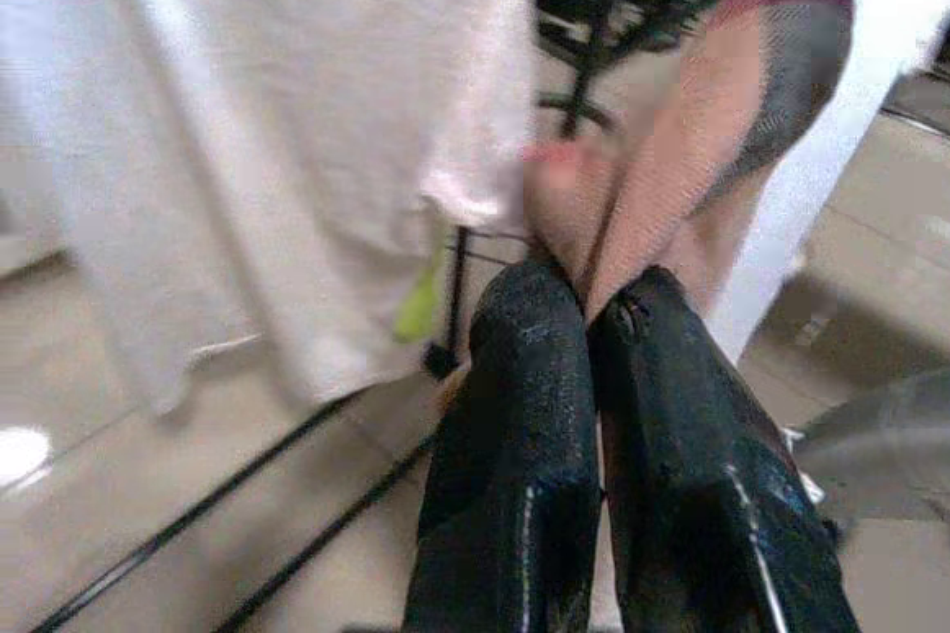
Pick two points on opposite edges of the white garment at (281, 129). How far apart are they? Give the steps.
Physical size ≈ 34.3 cm
Edge pixels: (33, 129), (530, 129)
Size in the image = 530 - 33 = 497 px
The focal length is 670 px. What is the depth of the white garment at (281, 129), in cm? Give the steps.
Distance from the camera = focal length × physical size / size in the image = 670 × 34.3 / 497 = 46.2 cm
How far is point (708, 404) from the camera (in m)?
0.065
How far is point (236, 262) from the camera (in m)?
0.596
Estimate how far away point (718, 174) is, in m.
0.084
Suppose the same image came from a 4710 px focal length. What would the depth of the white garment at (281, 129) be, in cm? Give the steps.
Distance from the camera = focal length × physical size / size in the image = 4710 × 34.3 / 497 = 325.1 cm
